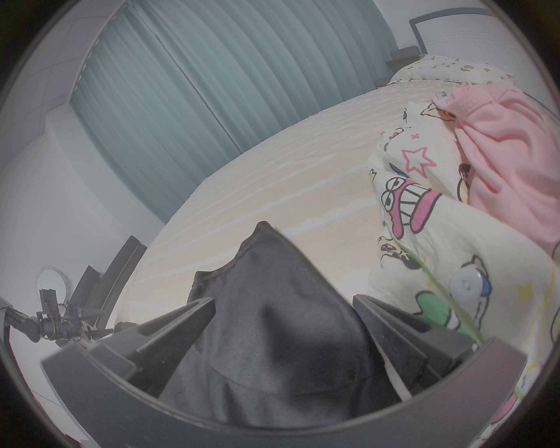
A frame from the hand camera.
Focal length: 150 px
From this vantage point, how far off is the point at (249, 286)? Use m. 0.14
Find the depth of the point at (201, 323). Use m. 0.07
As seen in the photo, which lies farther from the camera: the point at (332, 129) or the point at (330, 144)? point at (332, 129)
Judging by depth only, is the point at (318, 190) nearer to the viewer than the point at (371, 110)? Yes.
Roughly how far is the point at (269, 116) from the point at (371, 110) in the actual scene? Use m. 0.96
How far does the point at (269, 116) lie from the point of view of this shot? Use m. 1.08
